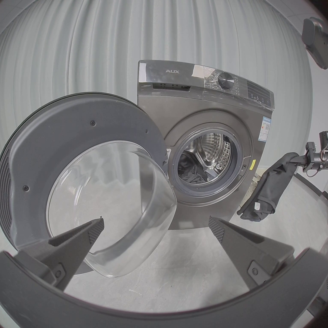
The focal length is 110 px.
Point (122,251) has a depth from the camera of 0.238 m.
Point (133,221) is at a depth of 0.320 m.
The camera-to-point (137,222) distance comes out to 0.335 m.
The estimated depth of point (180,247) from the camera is 0.545 m.
